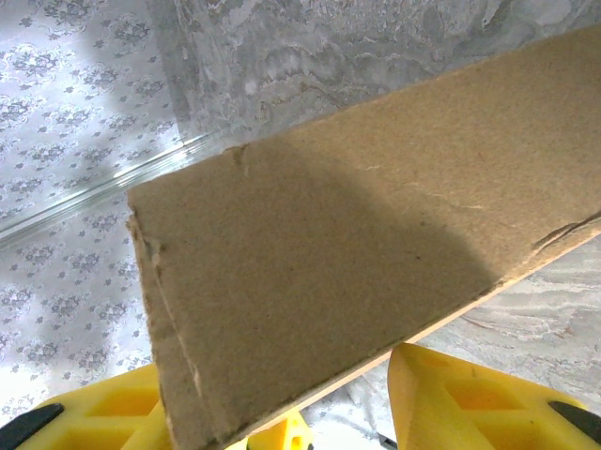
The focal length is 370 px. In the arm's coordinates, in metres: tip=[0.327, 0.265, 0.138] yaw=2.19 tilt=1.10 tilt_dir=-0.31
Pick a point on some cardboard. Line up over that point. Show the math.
Cardboard: at (320, 244)
Going straight down, the gripper lands at: (593, 163)
Offset right in the image: about -0.014 m
Offset up in the image: about 0.027 m (measured in the arm's xy plane; from this camera angle, the point appears below the landing spot)
Image right, in the arm's axes = (cos(yaw), sin(yaw)) = (cos(2.19), sin(2.19)) = (-0.580, 0.814)
Image up, in the arm's axes = (-sin(yaw), cos(yaw)) = (-0.814, -0.580)
Move = offset right * image right + offset up * image up = -0.014 * (-0.580, 0.814) + 0.027 * (-0.814, -0.580) = (-0.014, -0.027) m
Target = tip + move = (0.327, 0.265) + (-0.014, -0.027) = (0.313, 0.238) m
Length of the move = sqrt((-0.014)^2 + (-0.027)^2) = 0.030 m
Lined up already (within 0.02 m)? 0.030 >= 0.02, so no
